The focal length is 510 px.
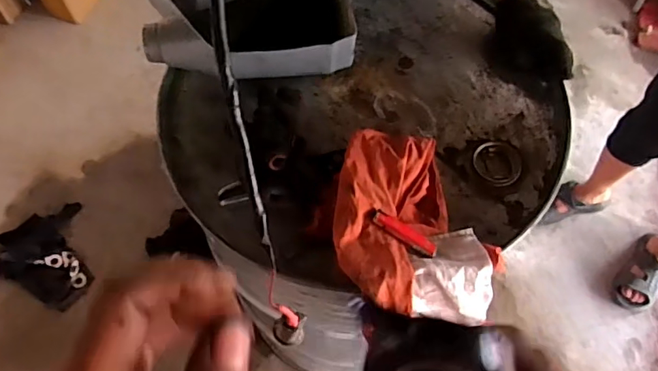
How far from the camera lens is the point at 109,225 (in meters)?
1.678

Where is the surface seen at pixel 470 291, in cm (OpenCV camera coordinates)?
(16.3, 12.2, 58.8)

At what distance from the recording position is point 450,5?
820 millimetres

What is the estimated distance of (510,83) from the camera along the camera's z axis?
75.9 cm

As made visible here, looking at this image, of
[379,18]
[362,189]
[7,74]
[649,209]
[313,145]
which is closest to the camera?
[362,189]

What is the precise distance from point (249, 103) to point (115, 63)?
1654 millimetres

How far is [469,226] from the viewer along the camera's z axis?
0.630m

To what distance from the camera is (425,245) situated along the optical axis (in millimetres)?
595

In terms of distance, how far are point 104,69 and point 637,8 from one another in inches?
84.46

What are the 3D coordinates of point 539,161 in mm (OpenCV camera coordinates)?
(284, -33, 688)

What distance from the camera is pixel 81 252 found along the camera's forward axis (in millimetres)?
1601

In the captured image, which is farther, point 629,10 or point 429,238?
point 629,10

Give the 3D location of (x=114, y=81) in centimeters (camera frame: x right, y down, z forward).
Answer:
(-90.3, -43.6, 215.0)

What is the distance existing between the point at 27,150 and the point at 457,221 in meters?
1.658

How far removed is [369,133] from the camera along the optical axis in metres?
0.654

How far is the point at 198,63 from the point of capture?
2.275 ft

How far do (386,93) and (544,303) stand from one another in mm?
1078

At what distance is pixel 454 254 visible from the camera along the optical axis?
1.979 ft

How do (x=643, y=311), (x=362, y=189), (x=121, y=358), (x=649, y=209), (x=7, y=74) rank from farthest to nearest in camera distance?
(x=7, y=74)
(x=649, y=209)
(x=643, y=311)
(x=362, y=189)
(x=121, y=358)

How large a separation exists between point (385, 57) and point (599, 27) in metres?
1.611

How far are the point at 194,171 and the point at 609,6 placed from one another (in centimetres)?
197.7

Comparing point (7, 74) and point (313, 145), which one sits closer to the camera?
point (313, 145)

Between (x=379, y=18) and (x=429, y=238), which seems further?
(x=379, y=18)
